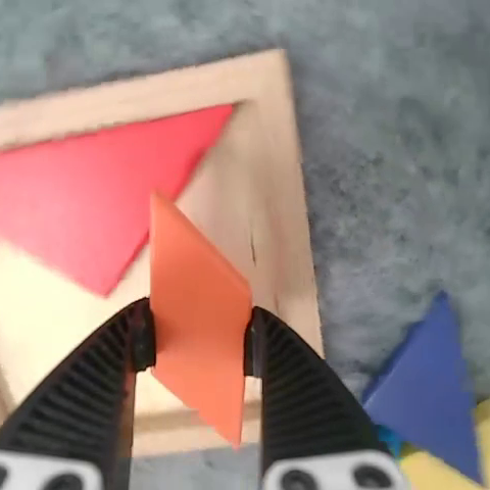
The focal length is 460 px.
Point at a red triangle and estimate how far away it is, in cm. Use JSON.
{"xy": [68, 199], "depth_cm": 12.8}
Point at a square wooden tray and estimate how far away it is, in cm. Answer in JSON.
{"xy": [1, 316], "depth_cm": 15.2}
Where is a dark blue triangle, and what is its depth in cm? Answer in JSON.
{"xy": [421, 397], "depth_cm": 14.7}
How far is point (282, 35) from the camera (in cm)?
12.1
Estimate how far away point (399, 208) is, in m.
0.135
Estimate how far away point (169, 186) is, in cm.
12.6
